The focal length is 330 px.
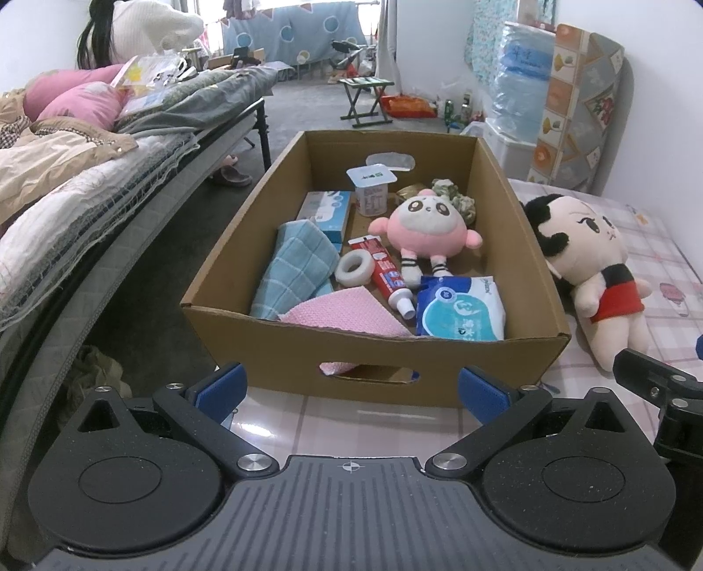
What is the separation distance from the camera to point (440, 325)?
0.277 m

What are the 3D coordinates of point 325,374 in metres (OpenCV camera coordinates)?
(-0.022, 0.066, 0.252)

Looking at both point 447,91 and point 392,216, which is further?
point 447,91

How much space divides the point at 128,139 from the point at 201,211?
78.1cm

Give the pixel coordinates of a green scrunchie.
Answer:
(456, 198)

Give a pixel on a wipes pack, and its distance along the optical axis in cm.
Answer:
(458, 310), 28.8 cm

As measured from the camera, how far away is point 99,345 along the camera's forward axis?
0.765 meters

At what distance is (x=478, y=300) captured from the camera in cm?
29.5

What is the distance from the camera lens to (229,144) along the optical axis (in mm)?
1059

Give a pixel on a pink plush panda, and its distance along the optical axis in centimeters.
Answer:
[421,229], 36.1 centimeters

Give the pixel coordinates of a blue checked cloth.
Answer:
[296,268]

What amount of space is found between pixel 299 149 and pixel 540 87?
83.4cm

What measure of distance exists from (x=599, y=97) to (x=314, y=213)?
750mm

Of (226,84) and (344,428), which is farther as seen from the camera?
(226,84)

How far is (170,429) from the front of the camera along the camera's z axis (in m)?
0.078

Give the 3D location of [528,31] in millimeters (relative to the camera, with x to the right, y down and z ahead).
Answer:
(526, -775, 656)

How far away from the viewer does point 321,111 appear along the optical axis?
2190 millimetres

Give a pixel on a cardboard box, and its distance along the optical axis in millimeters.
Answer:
[518,220], 285 millimeters

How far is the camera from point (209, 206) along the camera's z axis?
50.04 inches

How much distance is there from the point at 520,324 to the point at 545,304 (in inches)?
1.74

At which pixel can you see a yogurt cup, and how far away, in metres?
[372, 189], 0.442 metres

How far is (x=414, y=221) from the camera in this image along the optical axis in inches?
14.29

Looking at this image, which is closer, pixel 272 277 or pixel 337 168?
pixel 272 277
